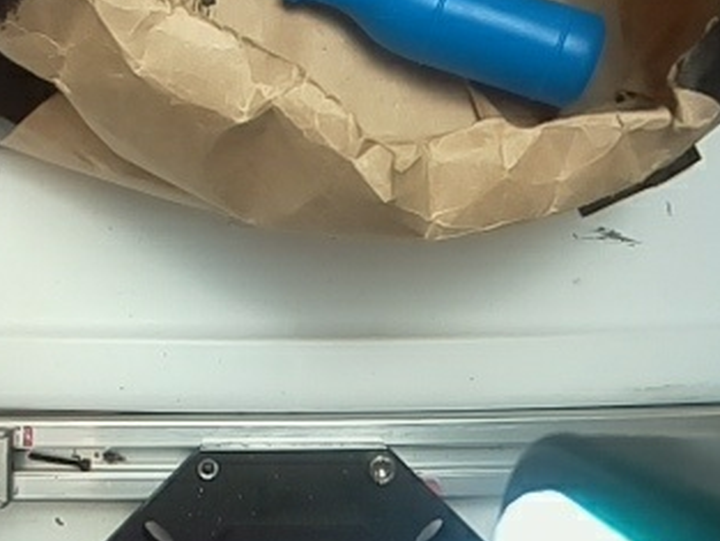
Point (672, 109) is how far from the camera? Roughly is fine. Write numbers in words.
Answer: Nineteen centimetres
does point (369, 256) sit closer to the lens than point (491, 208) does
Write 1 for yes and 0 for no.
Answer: 0
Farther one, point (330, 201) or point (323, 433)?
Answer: Point (323, 433)
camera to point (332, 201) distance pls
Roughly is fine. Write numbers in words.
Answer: Eighteen centimetres
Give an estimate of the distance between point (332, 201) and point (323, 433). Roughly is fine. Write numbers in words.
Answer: Thirteen centimetres
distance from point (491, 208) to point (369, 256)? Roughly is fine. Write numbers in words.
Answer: Eleven centimetres
